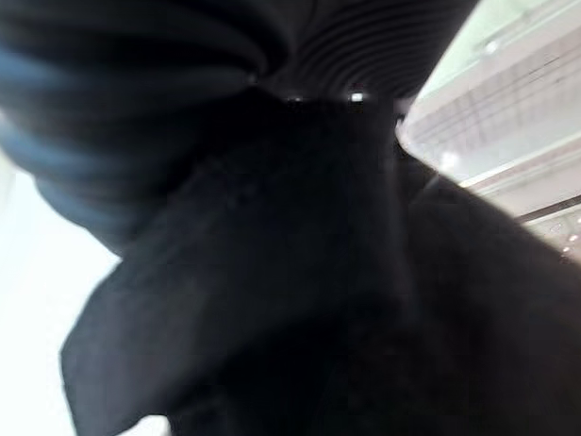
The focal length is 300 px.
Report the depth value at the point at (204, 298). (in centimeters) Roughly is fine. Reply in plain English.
The point at (204, 298) lies at roughly 7 centimeters from the camera.
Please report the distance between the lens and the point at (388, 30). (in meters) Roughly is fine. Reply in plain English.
Seen from the camera, the point at (388, 30) lies at a depth of 0.09 meters.
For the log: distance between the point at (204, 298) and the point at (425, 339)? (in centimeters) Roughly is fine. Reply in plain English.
As the crow flies, the point at (204, 298) to the point at (425, 339) is 5 centimeters.
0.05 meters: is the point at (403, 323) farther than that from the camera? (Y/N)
Y.
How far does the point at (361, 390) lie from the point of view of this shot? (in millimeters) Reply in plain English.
The point at (361, 390) is at a depth of 63 millimeters.
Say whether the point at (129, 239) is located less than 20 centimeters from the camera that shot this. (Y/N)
Y.
